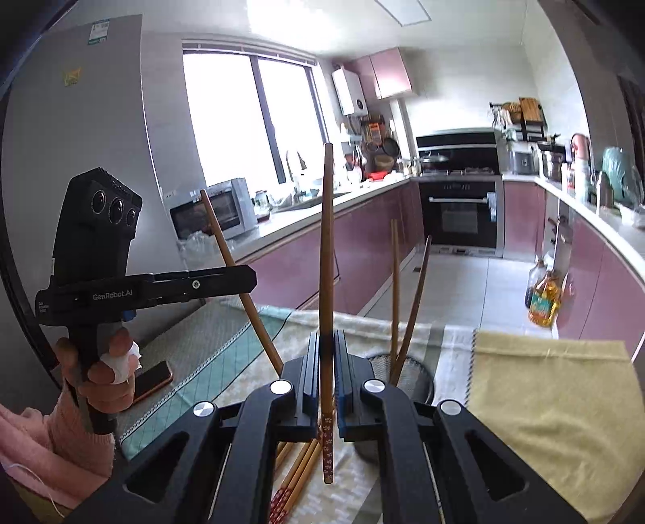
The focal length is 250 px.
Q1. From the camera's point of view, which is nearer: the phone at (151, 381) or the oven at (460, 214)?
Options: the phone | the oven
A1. the phone

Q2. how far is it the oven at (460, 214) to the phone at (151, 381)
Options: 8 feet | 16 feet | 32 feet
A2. 8 feet

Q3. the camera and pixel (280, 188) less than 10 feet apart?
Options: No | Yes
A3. Yes

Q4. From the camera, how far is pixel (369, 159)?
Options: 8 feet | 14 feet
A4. 8 feet

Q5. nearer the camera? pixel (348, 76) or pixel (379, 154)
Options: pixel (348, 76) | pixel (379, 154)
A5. pixel (348, 76)

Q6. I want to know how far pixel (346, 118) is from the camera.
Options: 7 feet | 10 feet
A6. 7 feet

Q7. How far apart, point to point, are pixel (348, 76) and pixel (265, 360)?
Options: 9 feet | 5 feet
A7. 9 feet

